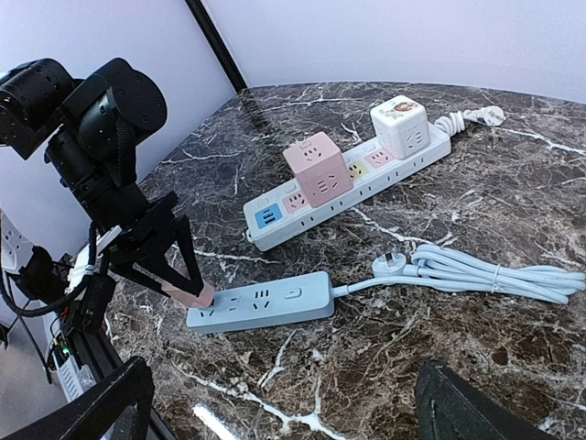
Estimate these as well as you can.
If the photo were rotated 180 degrees, which side of the white cube @ (399, 119) would the white power strip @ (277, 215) be on, right or left?
right
In a frame centered on the white cube @ (399, 119) with image x pointing right, is the x coordinate of the white power strip positive or negative?
negative
If the photo were flipped upside down, which of the white cube @ (399, 119) or the white power strip would end up nearer the bottom edge?
the white cube
